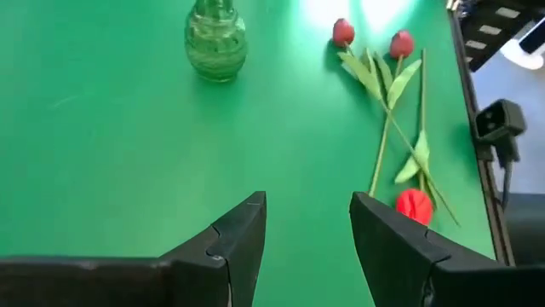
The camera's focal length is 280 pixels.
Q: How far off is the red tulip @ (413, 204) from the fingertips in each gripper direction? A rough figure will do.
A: 14 cm to the right, 9 cm down, 16 cm forward
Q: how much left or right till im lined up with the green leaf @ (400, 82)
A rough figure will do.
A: 17 cm to the right
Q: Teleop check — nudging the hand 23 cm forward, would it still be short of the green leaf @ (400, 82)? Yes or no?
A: yes
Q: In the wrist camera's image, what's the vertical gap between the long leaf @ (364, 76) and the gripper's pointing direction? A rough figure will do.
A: 3 cm up
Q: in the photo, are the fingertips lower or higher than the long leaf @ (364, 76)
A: lower
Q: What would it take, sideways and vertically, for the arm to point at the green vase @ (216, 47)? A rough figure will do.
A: 8 cm to the left, 6 cm up
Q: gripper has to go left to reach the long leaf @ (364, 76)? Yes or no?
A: no
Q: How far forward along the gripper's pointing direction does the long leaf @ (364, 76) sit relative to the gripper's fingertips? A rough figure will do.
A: roughly 30 cm
